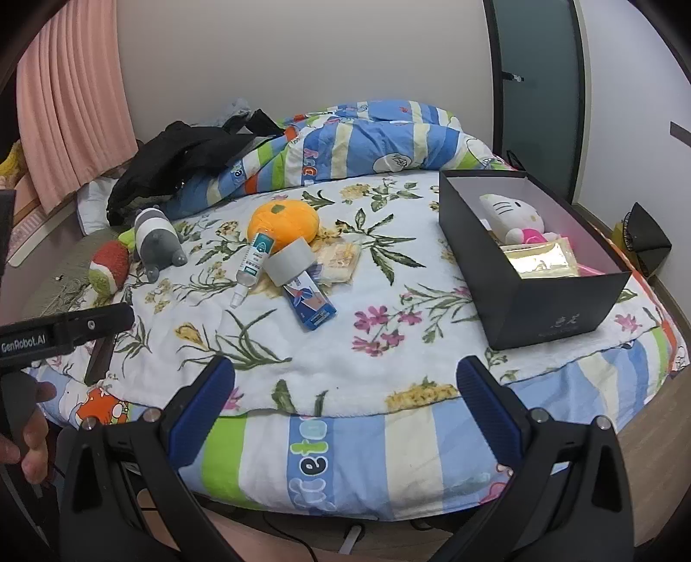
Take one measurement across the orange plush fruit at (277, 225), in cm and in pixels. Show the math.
Physical size: about 13.9 cm
Endpoints: (247, 234), (317, 214)
Size in pixels = sqrt((317 - 247)^2 + (234 - 214)^2) = 73 px
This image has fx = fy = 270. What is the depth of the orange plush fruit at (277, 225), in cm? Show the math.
Distance = focal length * physical size / size in pixels = 270 * 13.9 / 73 = 51.4 cm
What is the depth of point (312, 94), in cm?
110.8
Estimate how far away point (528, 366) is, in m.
0.245
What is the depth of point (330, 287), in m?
0.404
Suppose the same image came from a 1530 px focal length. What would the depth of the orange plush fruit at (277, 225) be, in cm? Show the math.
Distance = focal length * physical size / size in pixels = 1530 * 13.9 / 73 = 291.3 cm
